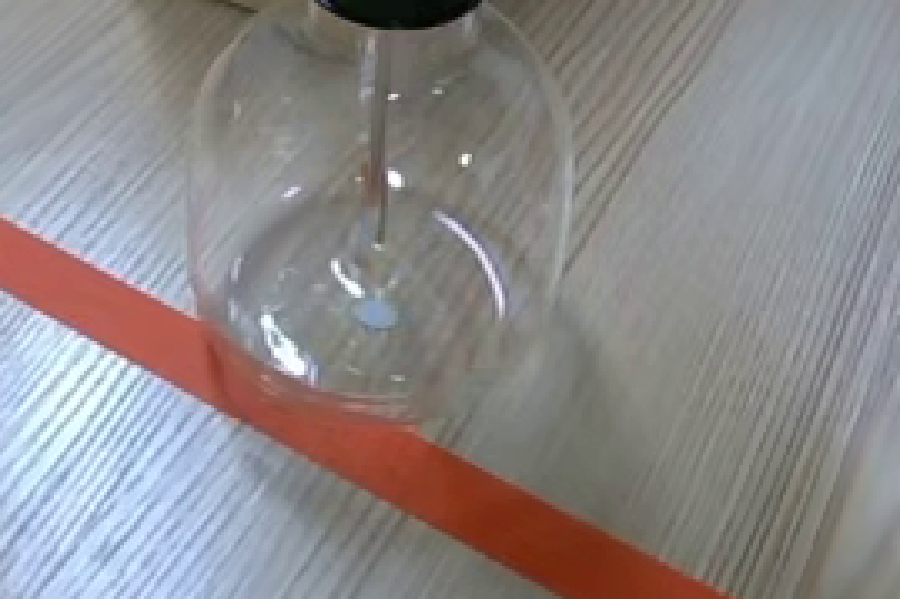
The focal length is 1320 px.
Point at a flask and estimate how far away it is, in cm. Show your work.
Position in the image: (379, 138)
Edges: (205, 80), (550, 80)
Apparent size = 550 - 205 = 345 px
Physical size ≈ 7.9 cm
Distance from the camera = focal length × physical size / apparent size = 1320 × 7.9 / 345 = 30.2 cm
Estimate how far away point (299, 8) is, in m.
0.28
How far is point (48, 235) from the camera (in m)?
0.37
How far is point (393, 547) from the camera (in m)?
0.31
